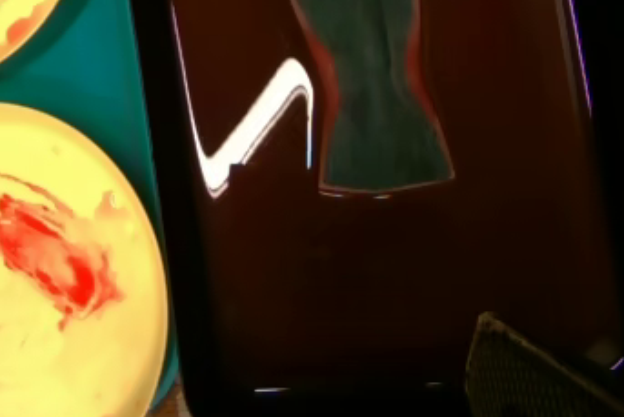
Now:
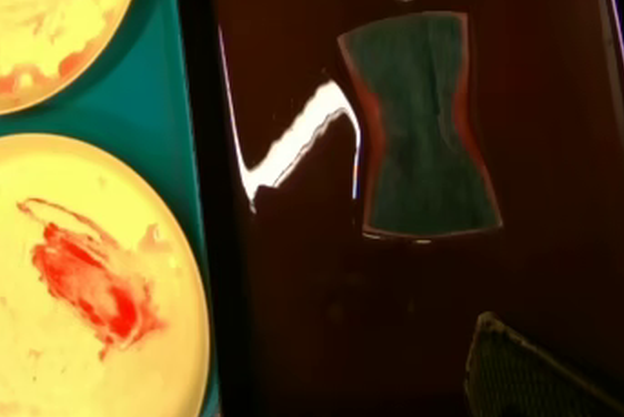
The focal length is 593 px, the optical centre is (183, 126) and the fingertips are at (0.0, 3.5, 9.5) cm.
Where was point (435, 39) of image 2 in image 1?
out of view
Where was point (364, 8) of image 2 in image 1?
out of view
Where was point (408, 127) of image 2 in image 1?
[361, 82]
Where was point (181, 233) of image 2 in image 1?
[136, 199]
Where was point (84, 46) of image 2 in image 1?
[32, 11]
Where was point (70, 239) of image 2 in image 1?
[25, 210]
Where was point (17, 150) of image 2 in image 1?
out of view
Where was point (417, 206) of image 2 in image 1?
[371, 161]
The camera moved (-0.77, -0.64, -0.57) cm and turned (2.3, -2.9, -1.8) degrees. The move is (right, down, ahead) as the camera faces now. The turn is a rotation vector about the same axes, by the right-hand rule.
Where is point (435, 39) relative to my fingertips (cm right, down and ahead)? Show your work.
Match in image 1: out of view, so can't triangulate
Estimated depth ≈ 25.7 cm
Right of the camera = (x - centre x) · depth / focal length = (435 - 183) · 25.7 / 593 = 10.9 cm
Down from the camera = (y - centre y) · depth / focal length = (39 - 126) · 25.7 / 593 = -3.8 cm
Offset = (right, down, depth) - fingertips = (10.9, -3.8, 25.7) - (0.0, 3.5, 9.5) = (10.9, -7.3, 16.2) cm
Is that point where the fingertips would close? no
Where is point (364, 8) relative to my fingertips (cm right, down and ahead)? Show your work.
Match in image 1: out of view, so can't triangulate
Estimated depth ≈ 27.1 cm
Right of the camera = (x - centre x) · depth / focal length = (364 - 183) · 27.1 / 593 = 8.3 cm
Down from the camera = (y - centre y) · depth / focal length = (8 - 126) · 27.1 / 593 = -5.4 cm
Offset = (right, down, depth) - fingertips = (8.3, -5.4, 27.1) - (0.0, 3.5, 9.5) = (8.3, -8.9, 17.6) cm
Is that point where the fingertips would close? no
